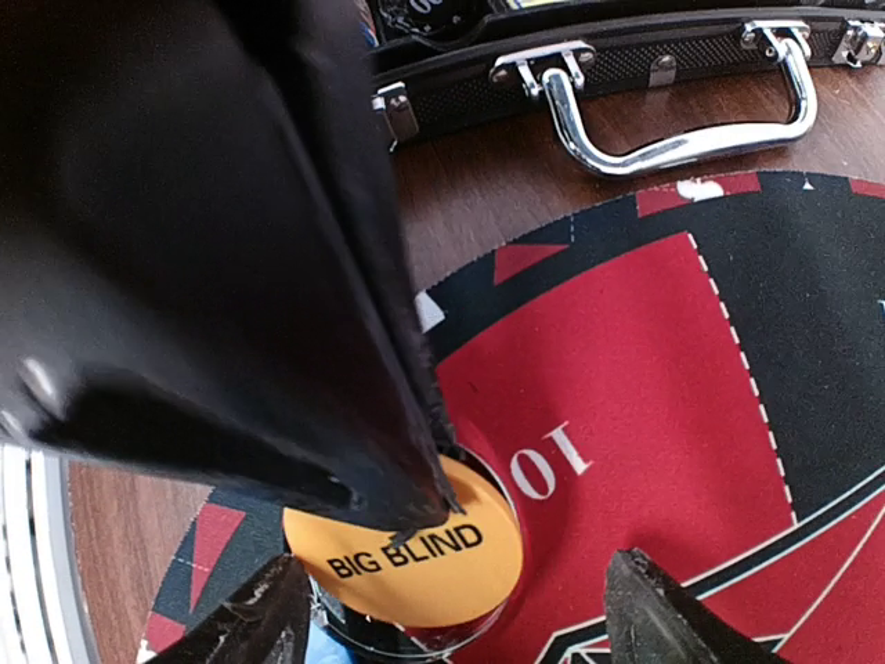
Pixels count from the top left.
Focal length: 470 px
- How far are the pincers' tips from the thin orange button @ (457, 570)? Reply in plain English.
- The thin orange button @ (457, 570) is located 1.3 cm from the end effector's fingertips.
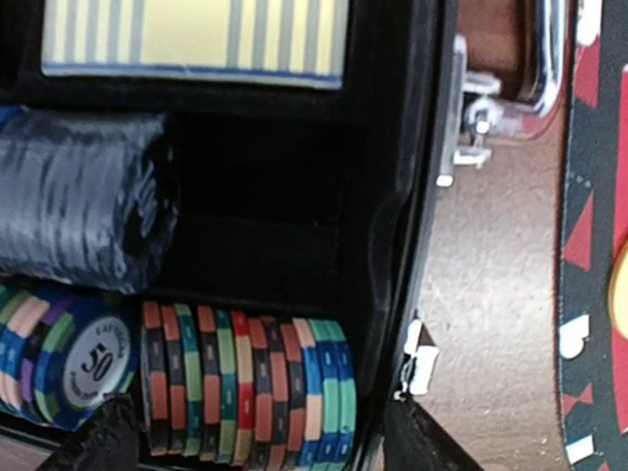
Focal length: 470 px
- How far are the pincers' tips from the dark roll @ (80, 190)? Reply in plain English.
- The dark roll @ (80, 190) is located 6.2 cm from the end effector's fingertips.
